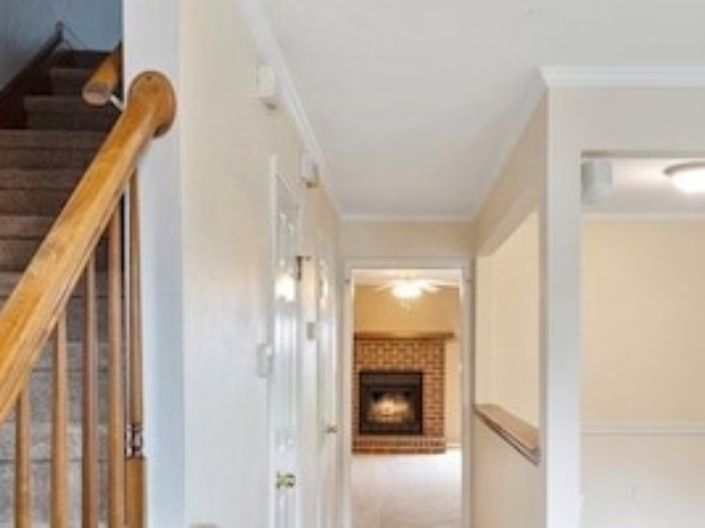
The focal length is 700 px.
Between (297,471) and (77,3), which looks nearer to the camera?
(297,471)

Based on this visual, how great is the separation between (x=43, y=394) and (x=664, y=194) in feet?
12.6

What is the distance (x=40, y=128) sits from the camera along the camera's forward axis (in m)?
2.99

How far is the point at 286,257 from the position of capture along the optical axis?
8.97 ft

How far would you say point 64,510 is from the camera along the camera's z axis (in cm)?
95

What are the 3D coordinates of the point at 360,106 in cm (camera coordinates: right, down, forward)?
(4, -61, 294)

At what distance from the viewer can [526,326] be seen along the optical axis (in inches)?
201

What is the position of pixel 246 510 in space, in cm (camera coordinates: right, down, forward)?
(-30, 71, 193)

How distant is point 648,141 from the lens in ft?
8.18

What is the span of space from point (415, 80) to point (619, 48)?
2.32 feet

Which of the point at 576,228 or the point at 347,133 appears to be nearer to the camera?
the point at 576,228

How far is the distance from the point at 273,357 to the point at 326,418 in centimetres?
199

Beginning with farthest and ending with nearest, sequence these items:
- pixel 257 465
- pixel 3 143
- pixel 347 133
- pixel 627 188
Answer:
1. pixel 627 188
2. pixel 347 133
3. pixel 3 143
4. pixel 257 465

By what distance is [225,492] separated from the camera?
5.59ft

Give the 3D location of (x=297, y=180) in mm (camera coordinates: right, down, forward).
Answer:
(-218, -323, 2982)

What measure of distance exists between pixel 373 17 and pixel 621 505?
3951mm

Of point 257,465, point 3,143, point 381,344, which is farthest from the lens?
point 381,344

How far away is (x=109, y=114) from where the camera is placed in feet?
10.1

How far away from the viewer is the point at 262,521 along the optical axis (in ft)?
7.02

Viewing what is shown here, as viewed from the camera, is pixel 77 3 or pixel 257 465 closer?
pixel 257 465

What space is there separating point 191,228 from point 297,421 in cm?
160

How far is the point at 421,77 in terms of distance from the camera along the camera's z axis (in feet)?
8.58

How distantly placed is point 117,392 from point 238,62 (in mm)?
1082
